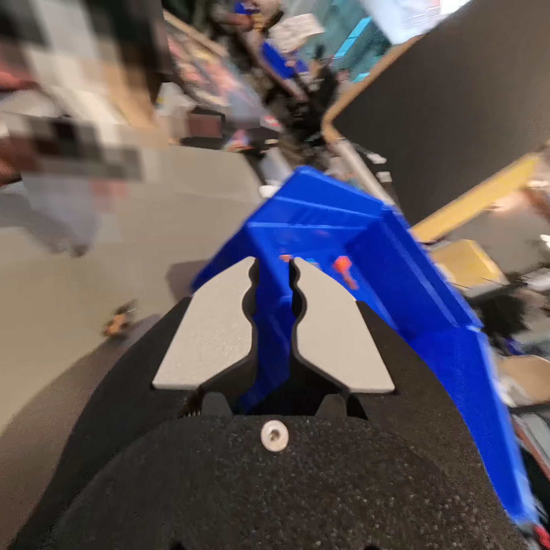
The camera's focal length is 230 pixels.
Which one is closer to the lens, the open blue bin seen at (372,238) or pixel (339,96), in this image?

open blue bin seen at (372,238)

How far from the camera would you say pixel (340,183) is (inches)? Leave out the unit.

8

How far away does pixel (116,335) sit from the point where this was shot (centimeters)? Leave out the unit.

19

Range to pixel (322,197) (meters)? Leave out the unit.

0.20

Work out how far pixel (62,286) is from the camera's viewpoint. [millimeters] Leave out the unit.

184

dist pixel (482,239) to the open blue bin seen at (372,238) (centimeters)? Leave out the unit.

621

